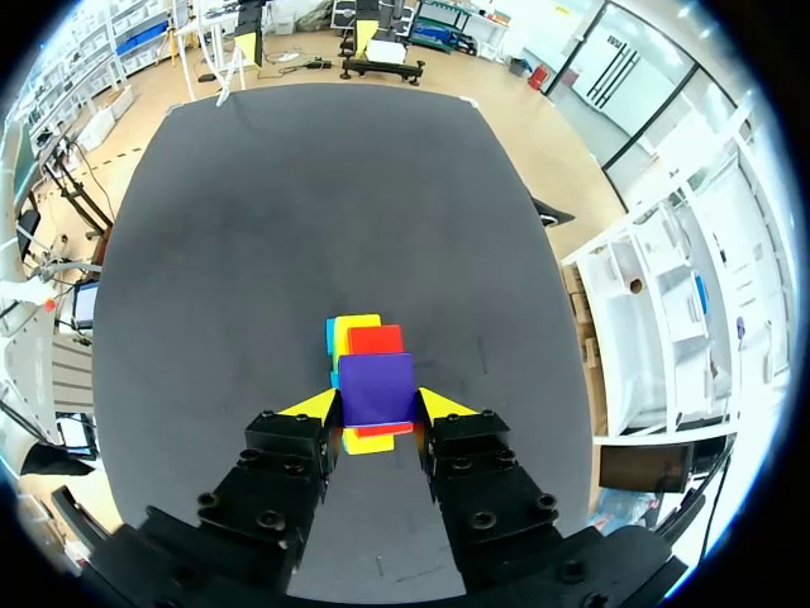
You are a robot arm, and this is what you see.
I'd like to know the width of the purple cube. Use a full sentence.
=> The width of the purple cube is 33 millimetres.
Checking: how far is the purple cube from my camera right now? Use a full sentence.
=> The distance from the camera to the purple cube is 115 millimetres.
